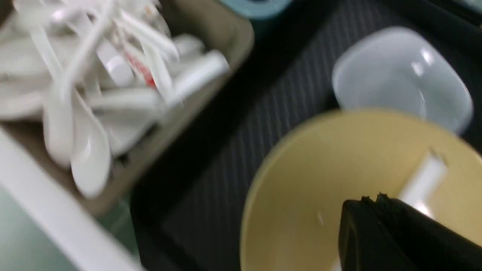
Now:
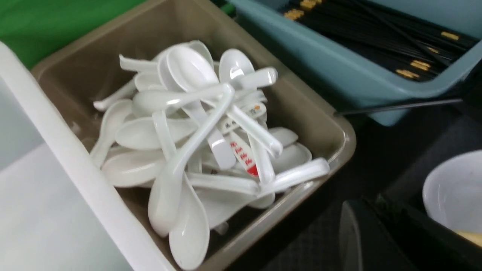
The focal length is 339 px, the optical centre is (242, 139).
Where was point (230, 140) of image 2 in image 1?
[124, 52]
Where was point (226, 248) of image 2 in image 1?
[127, 162]
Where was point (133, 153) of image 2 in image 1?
[16, 82]
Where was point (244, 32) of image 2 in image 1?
out of view
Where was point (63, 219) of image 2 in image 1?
out of view
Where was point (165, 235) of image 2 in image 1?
[68, 166]
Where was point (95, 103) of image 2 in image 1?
out of view
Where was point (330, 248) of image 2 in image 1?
[256, 153]
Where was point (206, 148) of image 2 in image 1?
[100, 65]
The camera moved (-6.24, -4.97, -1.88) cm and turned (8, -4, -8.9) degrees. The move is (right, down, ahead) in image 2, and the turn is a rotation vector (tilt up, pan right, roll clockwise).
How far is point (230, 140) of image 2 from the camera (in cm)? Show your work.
Match in image 1: (124, 52)
Lens distortion: small
Corrected for the turn = (124, 52) rotated by (-8, 4, 8.9) degrees = (163, 88)
Parallax in x = 163 - 230 = -67 px
Pixels from centre = 163 - 242 = -79 px
Depth = (focal length * move right - pixels from centre * move ahead) / parallax = (339 * (-6.24) - (-79) * (-1.88)) / (-67) = (-2115.36 - 148.52) / (-67) = -2263.88 / (-67) = 33.8 cm
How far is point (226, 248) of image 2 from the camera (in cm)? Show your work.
Match in image 1: (127, 162)
Lens distortion: small
Corrected for the turn = (127, 162) rotated by (-8, 4, 8.9) degrees = (145, 193)
Parallax in x = 145 - 226 = -81 px
Pixels from centre = 145 - 242 = -97 px
Depth = (focal length * move right - pixels from centre * move ahead) / parallax = (339 * (-6.24) - (-97) * (-1.88)) / (-81) = (-2115.36 - 182.36) / (-81) = -2297.72 / (-81) = 28.4 cm
